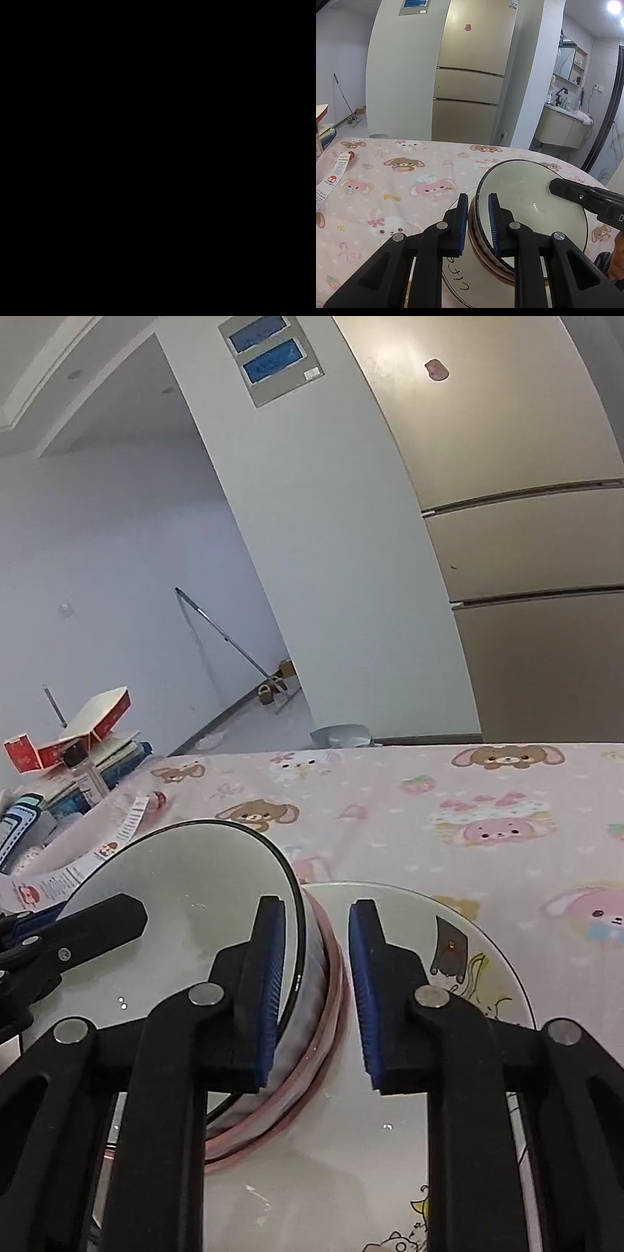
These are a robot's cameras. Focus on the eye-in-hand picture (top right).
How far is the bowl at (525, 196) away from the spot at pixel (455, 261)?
10.4 cm

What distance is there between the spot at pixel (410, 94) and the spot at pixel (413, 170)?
147.9 cm

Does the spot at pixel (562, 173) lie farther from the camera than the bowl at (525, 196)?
Yes

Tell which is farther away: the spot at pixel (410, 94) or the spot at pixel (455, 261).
The spot at pixel (410, 94)

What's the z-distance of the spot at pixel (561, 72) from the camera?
143.1 cm

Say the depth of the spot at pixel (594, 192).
9.3 cm

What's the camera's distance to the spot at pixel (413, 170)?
29.7 cm

